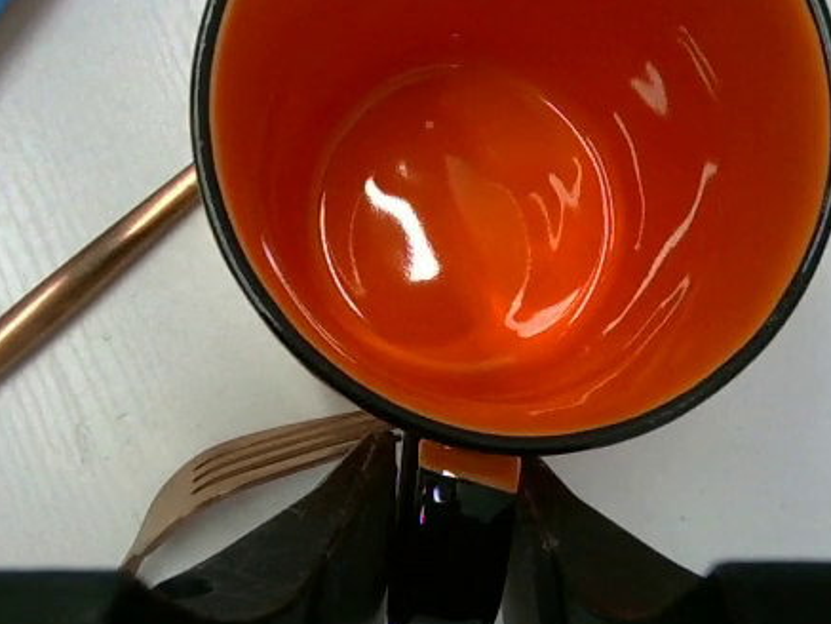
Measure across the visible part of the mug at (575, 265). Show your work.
Real size ≈ 8.3 cm
Opposite edges: (229, 265), (816, 265)
Size in pixels = 816 - 229 = 587 px
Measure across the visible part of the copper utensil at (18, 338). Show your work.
Real size ≈ 1.0 cm
Opposite edges: (0, 316), (29, 351)
Size in pixels = √((29 - 0)² + (351 - 316)²) = 45 px
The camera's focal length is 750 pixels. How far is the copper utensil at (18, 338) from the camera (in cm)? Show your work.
Depth = focal length × real size / size in pixels = 750 × 1.0 / 45 = 16.7 cm
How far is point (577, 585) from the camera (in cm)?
7.2
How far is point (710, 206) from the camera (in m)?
0.133
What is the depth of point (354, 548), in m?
0.093
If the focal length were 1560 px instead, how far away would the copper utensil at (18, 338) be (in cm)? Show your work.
Depth = focal length × real size / size in pixels = 1560 × 1.0 / 45 = 34.7 cm
